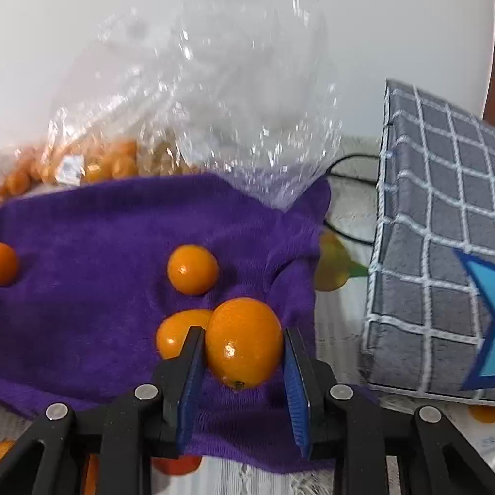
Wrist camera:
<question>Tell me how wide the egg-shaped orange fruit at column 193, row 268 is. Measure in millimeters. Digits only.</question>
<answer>34</answer>
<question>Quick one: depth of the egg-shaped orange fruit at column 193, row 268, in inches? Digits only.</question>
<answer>7.5</answer>
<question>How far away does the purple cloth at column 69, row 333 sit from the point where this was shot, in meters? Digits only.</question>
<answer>0.187</answer>
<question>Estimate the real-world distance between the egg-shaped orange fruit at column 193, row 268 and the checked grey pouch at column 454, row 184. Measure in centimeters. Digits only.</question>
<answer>23.4</answer>
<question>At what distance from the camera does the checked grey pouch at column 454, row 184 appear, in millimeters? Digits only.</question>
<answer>213</answer>
